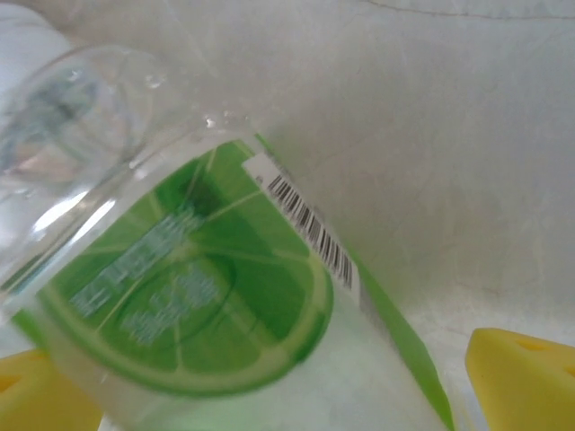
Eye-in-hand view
The depth of the green-label bottle seen at (198, 296) is 2.1 inches.
The depth of the spot at pixel (135, 223) is 2.1 inches.
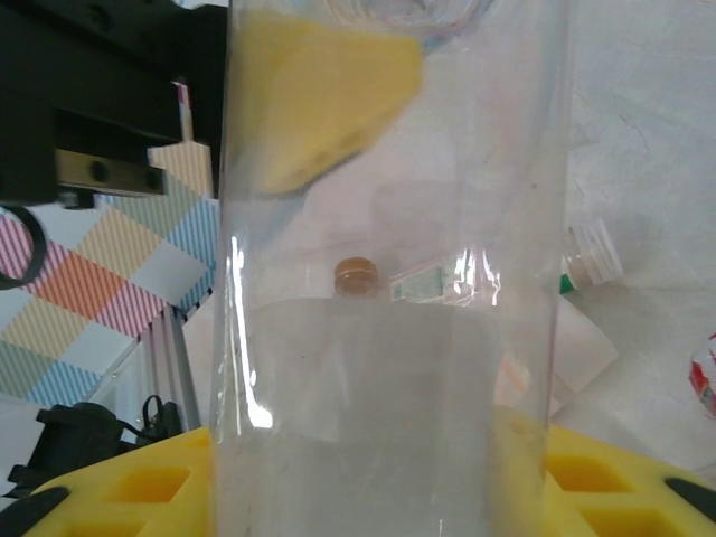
The depth of the spot at pixel (26, 74) is 3.8 inches.
The depth of the spot at pixel (634, 103) is 13.9 inches.
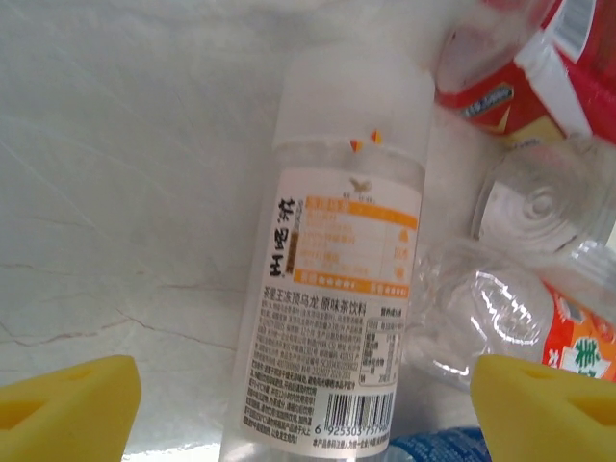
The depth of the white-label bottle seen at (333, 289) is 4.3 inches.
The depth of the spot at pixel (380, 36) is 7.3 inches.
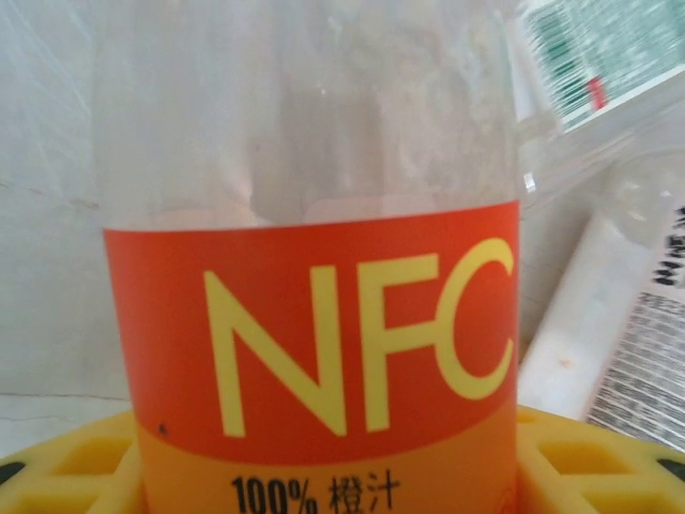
The depth of the orange-labelled plastic bottle seen at (309, 332) is 1.8 inches.
The depth of the spot at pixel (612, 347) is 4.4 inches.
